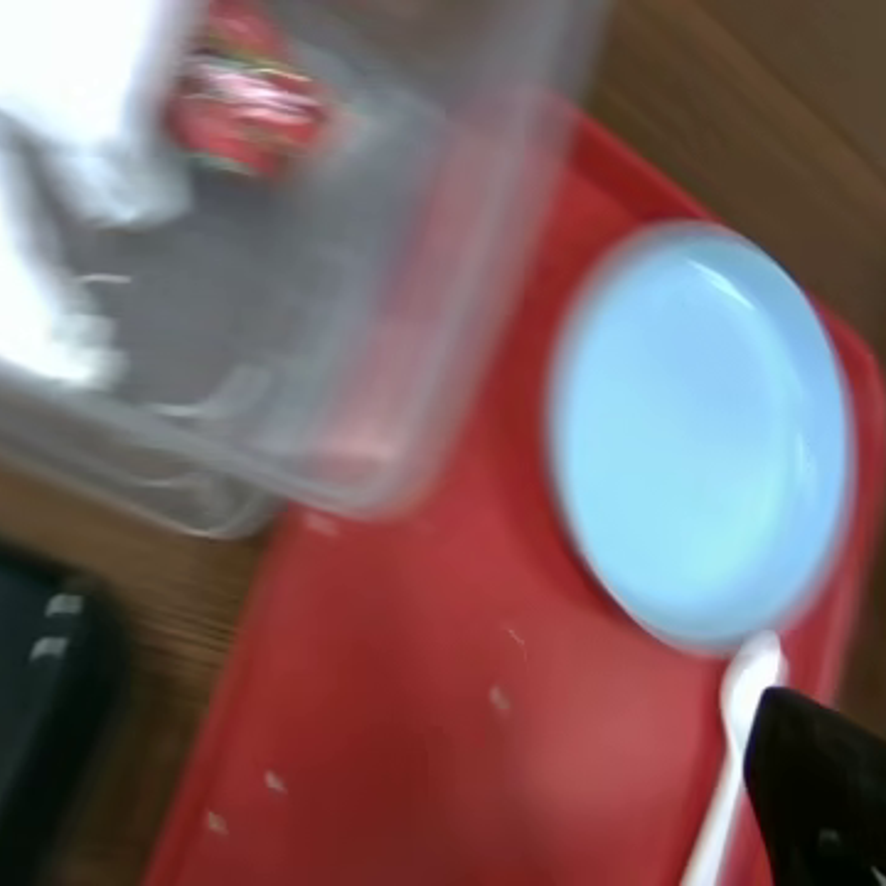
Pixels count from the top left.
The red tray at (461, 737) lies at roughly 312mm from the camera.
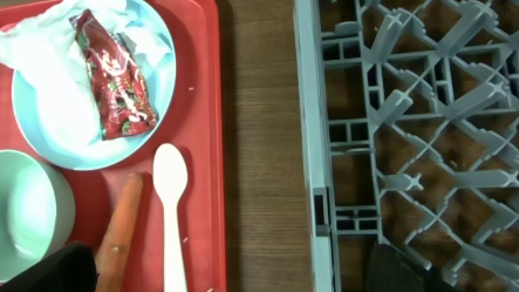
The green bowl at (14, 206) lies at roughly 398mm from the camera.
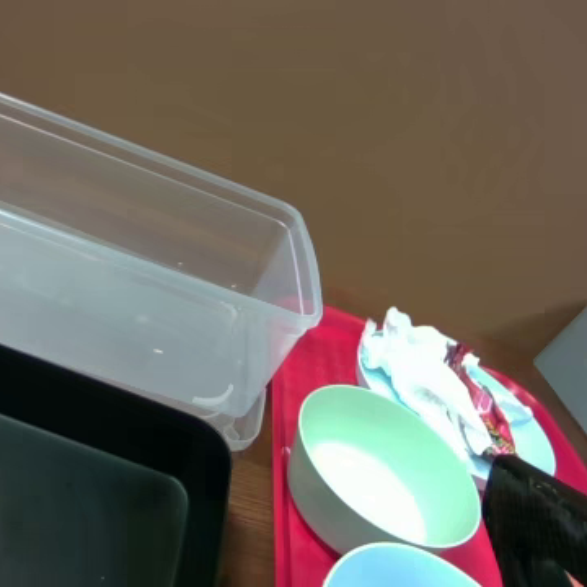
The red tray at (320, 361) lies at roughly 467mm from the camera.
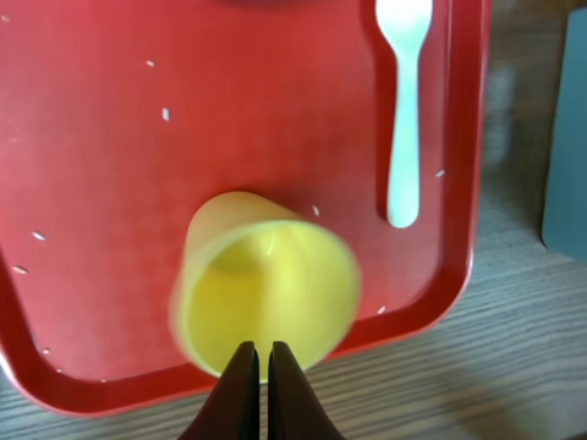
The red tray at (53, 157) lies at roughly 206mm from the camera.
